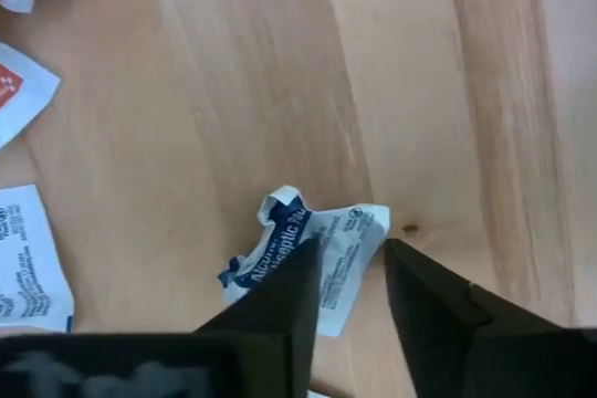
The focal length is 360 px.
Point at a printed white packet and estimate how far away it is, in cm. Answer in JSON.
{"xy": [21, 287], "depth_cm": 10.0}
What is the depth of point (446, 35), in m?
0.095
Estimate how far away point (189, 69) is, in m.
0.093
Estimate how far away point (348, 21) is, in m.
0.093
